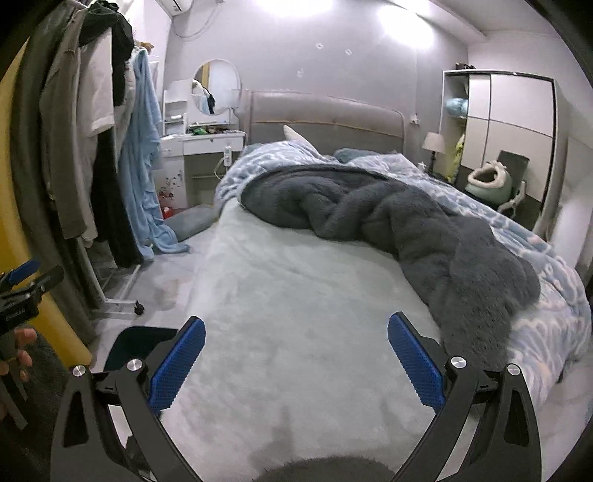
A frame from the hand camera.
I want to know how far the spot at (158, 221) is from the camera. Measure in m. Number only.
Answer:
1.307
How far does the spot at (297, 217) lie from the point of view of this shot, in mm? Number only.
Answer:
602
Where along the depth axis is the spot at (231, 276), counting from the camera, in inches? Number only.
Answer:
16.4
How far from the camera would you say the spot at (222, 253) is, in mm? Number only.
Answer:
498
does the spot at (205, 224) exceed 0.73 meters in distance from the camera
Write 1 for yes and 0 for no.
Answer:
1
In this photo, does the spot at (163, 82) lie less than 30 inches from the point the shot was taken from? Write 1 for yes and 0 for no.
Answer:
0
